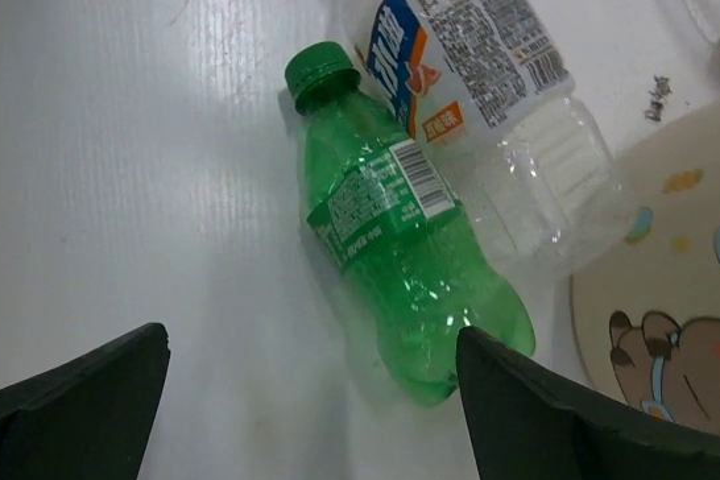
Q1. Give the straight-line distance between the green bottle seen at (405, 243) and the tool tip. No need to be exact.
A1. 6 cm

